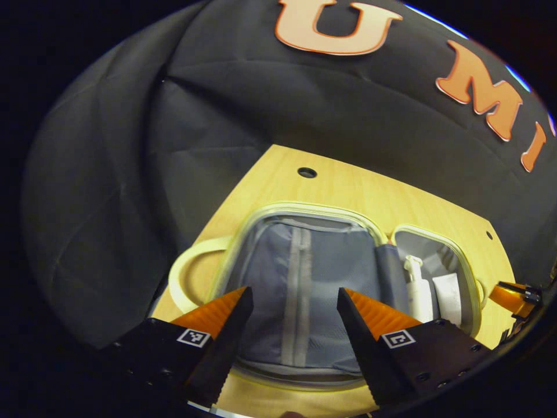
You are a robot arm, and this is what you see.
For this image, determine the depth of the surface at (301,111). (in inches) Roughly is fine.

Around 17 in.

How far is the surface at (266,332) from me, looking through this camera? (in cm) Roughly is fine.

Around 16 cm.

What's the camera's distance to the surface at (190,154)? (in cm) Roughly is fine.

Around 53 cm.

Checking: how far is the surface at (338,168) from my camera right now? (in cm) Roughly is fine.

Around 53 cm.

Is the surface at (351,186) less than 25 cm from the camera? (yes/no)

No.

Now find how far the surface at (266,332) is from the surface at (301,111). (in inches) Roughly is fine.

Around 21 in.

